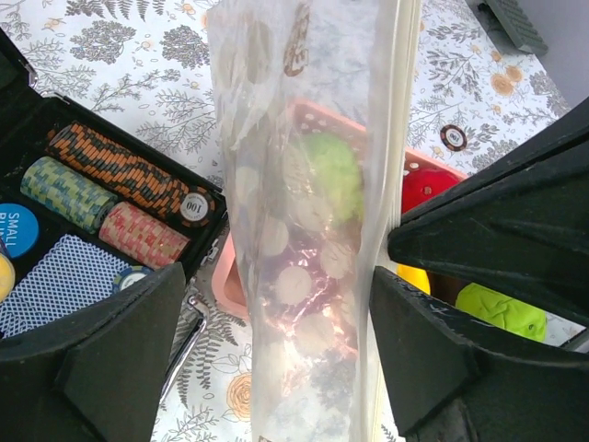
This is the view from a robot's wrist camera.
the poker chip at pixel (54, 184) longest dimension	2.8 inches.
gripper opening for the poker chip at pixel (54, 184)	1.4 inches.
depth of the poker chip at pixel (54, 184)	12.8 inches.
